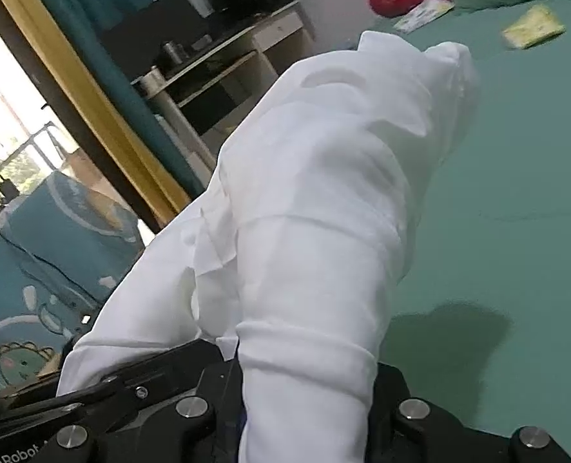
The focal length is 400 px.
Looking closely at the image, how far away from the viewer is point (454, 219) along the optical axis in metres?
0.356

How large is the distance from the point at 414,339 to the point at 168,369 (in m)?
0.198

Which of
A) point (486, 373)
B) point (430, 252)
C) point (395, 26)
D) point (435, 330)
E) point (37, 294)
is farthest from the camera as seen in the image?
point (395, 26)

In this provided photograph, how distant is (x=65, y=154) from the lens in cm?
294.2

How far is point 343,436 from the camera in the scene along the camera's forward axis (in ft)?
0.225

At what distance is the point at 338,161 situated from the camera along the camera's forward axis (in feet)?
0.301

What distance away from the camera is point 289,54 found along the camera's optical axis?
6.318 feet

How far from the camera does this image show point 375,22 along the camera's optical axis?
1.298 metres

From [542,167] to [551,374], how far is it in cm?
22.2

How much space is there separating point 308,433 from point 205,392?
29mm

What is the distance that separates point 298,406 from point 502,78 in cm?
60.7

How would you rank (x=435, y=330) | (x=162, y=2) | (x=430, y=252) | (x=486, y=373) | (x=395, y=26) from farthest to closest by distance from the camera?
(x=162, y=2) → (x=395, y=26) → (x=430, y=252) → (x=435, y=330) → (x=486, y=373)

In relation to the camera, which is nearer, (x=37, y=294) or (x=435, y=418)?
(x=435, y=418)

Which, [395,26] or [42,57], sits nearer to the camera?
[395,26]

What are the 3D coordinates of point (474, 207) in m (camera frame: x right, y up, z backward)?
(0.179, 0.023, -0.349)

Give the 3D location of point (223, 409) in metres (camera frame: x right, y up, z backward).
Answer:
(-0.014, -0.039, -0.081)

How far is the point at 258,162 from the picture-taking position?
10.6cm

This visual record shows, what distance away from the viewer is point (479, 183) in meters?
0.371

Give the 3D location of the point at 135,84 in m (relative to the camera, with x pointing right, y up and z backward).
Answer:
(-0.666, 0.646, -1.589)

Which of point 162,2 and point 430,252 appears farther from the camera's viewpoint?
point 162,2

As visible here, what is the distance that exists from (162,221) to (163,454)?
5.714 ft

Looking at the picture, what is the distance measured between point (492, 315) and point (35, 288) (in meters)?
1.004

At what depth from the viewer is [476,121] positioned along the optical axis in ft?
1.514
